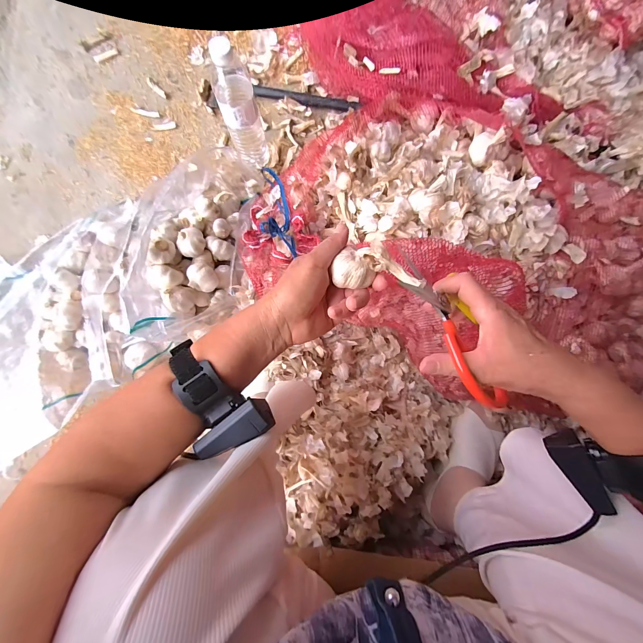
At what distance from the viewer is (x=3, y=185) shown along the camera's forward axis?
64.5 cm

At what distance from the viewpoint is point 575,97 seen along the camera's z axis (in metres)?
0.551

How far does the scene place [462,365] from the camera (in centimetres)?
27.1

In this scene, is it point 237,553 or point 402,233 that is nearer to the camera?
point 237,553

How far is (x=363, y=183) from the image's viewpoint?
50.7 cm

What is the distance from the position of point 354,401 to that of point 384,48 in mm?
610

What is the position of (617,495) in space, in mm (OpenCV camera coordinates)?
(284, 167, 285)

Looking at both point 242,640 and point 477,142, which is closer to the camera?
point 242,640

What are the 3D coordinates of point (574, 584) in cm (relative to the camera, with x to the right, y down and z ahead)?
(19.4, 20.2, 22.8)

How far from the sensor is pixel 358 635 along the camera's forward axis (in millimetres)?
192

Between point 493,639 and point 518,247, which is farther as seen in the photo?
point 518,247

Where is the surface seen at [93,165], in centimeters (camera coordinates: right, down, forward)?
(-48.8, -33.4, 63.6)

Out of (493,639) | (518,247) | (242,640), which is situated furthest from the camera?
(518,247)

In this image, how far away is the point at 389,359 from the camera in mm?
578

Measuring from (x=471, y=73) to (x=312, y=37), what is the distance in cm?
31.1

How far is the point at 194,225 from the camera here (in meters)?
0.562

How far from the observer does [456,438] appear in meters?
0.539

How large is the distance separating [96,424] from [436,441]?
488 mm

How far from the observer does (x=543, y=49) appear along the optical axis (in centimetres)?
55.3

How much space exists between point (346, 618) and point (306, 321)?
217 mm

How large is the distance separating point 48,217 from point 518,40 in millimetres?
994

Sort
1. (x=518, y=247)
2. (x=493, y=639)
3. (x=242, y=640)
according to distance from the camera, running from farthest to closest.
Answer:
(x=518, y=247) > (x=493, y=639) > (x=242, y=640)

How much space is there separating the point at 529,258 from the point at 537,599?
412mm
